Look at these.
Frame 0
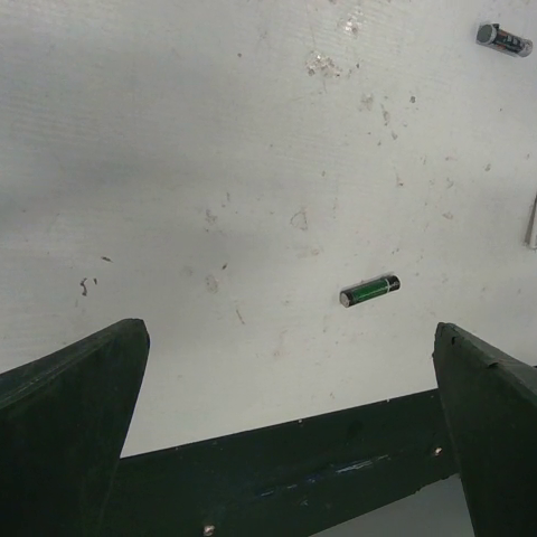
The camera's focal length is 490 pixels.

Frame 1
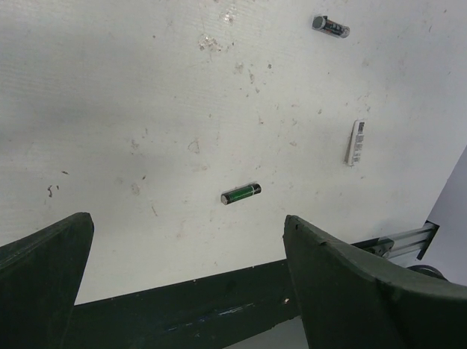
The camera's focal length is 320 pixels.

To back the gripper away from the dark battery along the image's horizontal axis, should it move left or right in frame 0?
left
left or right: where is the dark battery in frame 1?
right
